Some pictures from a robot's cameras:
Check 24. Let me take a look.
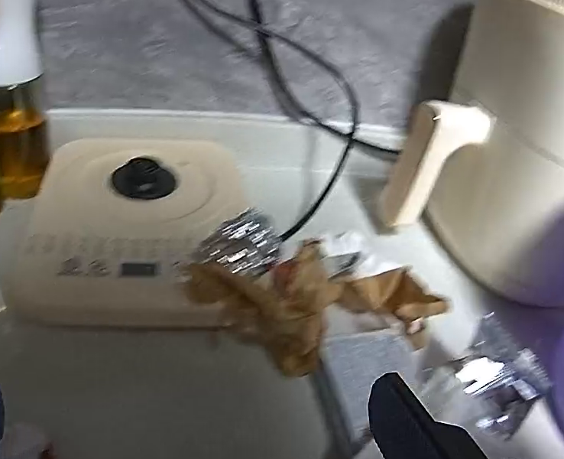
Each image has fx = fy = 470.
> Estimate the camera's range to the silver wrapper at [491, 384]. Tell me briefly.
Somewhere near 9.4 inches.
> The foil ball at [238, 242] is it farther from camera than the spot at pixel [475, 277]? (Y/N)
N.
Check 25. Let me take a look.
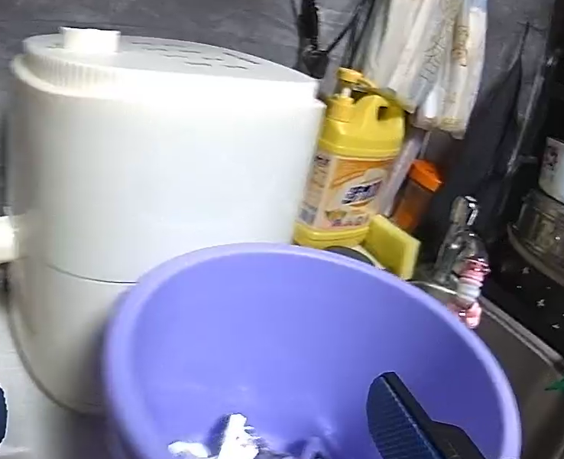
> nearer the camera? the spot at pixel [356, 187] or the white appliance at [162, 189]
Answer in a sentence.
I'd say the white appliance at [162, 189].
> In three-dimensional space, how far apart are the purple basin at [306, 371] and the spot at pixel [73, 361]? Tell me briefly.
~6.2 inches
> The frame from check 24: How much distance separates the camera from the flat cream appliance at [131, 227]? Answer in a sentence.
It's 12.8 inches away.
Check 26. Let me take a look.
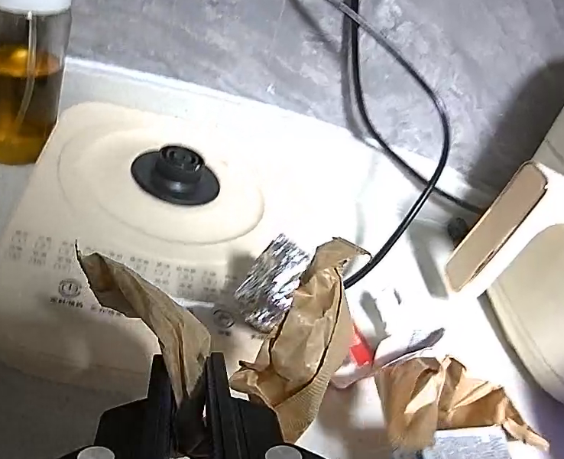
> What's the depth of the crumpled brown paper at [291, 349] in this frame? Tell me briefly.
4.8 inches.
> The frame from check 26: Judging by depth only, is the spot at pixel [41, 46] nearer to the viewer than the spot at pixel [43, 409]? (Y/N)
N.
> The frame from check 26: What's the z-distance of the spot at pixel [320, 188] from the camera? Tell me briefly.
Around 16.0 inches.
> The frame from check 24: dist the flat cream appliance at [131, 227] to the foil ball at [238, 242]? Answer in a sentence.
My estimate is 3.8 inches.
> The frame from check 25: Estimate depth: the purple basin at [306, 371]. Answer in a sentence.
It's about 12.1 inches away.
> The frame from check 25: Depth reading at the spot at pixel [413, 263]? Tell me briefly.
Somewhere near 24.8 inches.
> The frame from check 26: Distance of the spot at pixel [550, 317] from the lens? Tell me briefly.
12.2 inches or so.
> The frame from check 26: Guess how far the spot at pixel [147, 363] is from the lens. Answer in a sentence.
The spot at pixel [147, 363] sits about 7.1 inches away.
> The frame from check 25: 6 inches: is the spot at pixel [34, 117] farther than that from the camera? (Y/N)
Y.
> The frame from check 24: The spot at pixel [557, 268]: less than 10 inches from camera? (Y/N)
N.
